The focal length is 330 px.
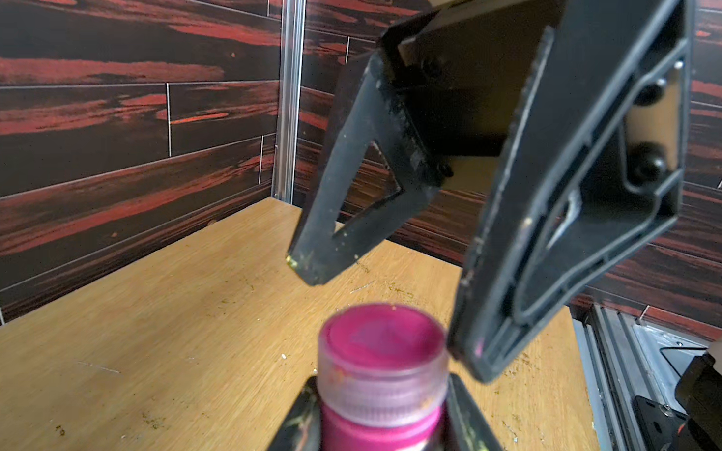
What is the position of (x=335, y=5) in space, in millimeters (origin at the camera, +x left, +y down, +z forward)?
(49, -409, 629)

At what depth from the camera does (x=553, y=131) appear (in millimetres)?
73

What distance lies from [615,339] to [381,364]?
66.2cm

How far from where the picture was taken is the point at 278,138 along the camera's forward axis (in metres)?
0.77

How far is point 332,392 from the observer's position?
0.246 feet

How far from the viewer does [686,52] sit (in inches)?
2.78

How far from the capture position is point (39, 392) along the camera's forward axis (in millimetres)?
359

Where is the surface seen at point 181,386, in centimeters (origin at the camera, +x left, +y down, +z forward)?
(19.6, 16.4, 38.5)

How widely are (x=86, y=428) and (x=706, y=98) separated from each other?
0.87 meters

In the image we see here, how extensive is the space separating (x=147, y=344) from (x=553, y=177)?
484 mm

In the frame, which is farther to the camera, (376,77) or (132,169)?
(132,169)

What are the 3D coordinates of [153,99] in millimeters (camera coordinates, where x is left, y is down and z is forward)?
(298, -172, 480)

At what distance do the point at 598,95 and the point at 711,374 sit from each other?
431mm

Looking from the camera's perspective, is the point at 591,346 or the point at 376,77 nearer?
the point at 376,77

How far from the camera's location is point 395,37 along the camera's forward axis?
119 millimetres

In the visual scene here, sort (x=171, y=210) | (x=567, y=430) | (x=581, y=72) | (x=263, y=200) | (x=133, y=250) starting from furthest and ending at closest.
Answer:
1. (x=263, y=200)
2. (x=171, y=210)
3. (x=133, y=250)
4. (x=567, y=430)
5. (x=581, y=72)

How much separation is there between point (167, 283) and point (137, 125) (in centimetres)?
21.9

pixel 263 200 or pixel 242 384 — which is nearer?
pixel 242 384

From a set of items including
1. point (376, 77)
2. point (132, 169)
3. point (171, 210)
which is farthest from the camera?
point (171, 210)

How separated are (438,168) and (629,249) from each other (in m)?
0.07

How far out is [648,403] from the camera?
0.44 m

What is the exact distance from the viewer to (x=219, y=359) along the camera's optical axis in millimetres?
420

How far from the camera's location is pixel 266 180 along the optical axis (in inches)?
31.27
